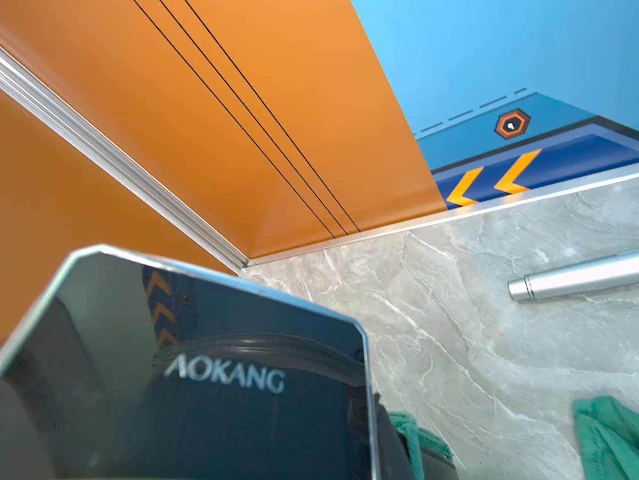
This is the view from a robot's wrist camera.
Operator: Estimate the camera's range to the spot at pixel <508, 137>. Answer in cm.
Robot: about 45.4 cm
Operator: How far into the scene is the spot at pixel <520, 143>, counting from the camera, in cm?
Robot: about 45.5 cm
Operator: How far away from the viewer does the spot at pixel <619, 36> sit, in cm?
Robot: about 33.6 cm
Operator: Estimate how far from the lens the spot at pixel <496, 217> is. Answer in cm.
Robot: about 49.1 cm
